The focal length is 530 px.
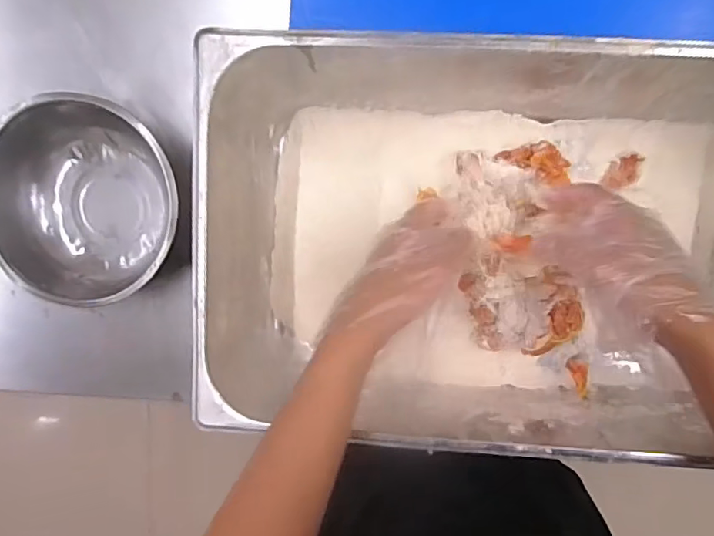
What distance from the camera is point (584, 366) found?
1.734ft

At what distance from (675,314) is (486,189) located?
0.200m

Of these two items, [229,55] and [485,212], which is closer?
[229,55]

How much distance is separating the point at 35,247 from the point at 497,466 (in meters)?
0.530

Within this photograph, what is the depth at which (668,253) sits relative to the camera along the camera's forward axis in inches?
14.70

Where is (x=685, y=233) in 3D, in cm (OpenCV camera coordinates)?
(33.3, -3.3, 51.8)

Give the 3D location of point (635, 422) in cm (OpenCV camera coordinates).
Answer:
(26.0, 14.4, 46.0)

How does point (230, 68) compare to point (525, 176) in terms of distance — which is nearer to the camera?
point (230, 68)

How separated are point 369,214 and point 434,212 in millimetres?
89

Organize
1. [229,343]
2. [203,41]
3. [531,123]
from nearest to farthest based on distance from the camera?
[203,41], [229,343], [531,123]

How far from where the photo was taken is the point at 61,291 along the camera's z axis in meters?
0.578

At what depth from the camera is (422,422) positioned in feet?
1.480

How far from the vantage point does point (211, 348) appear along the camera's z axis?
0.453 meters

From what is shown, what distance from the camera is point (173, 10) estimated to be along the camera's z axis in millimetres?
634

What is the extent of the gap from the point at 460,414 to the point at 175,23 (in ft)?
1.722

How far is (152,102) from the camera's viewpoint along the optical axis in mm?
600

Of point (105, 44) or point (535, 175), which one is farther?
point (105, 44)

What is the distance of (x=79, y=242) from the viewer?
602mm

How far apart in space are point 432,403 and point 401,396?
33 millimetres

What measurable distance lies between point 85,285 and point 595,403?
551 millimetres

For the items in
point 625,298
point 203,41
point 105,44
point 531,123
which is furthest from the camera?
point 105,44

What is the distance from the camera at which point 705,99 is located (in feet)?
1.507

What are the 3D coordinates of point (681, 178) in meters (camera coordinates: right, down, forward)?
(0.327, -0.087, 0.521)
